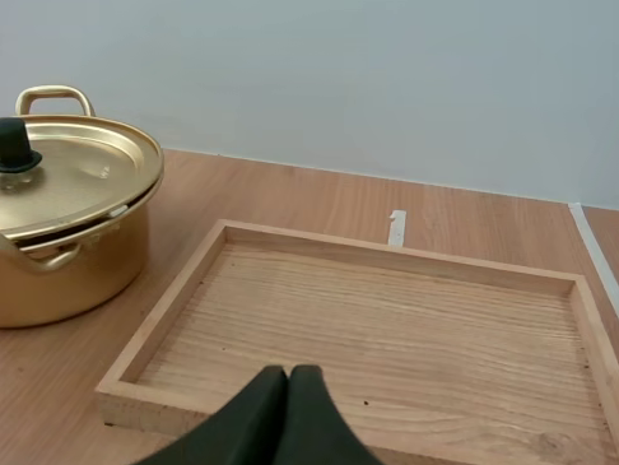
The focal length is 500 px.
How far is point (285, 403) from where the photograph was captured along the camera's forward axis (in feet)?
0.328

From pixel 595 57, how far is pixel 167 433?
40.9 cm

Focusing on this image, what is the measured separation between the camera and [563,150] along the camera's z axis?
0.430 metres

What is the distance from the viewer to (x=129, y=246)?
315 mm

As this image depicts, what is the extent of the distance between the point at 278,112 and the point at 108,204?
23.0 centimetres

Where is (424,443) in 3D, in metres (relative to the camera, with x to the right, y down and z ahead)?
(0.052, 0.097, 0.217)

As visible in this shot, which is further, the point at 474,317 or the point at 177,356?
the point at 474,317

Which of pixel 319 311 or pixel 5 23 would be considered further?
pixel 5 23

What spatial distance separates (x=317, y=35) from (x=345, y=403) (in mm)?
310

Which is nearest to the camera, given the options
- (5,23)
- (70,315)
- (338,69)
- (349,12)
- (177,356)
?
(177,356)

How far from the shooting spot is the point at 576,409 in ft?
0.815

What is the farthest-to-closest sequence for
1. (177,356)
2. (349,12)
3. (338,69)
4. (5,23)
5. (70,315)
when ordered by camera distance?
(5,23), (338,69), (349,12), (70,315), (177,356)

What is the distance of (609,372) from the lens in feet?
0.824

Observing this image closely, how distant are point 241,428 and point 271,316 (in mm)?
225

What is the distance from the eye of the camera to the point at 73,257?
0.275 m

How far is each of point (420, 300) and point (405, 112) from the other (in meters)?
0.197

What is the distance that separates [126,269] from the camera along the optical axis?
0.323 metres

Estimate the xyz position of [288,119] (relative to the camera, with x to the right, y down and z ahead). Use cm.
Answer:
(-1.9, -10.7, 47.4)

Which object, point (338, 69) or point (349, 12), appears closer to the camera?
point (349, 12)

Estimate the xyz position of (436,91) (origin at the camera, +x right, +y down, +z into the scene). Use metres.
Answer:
(0.111, -0.123, 0.429)

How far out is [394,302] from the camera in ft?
1.041

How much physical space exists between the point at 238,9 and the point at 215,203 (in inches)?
6.49

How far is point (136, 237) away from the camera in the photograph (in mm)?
321
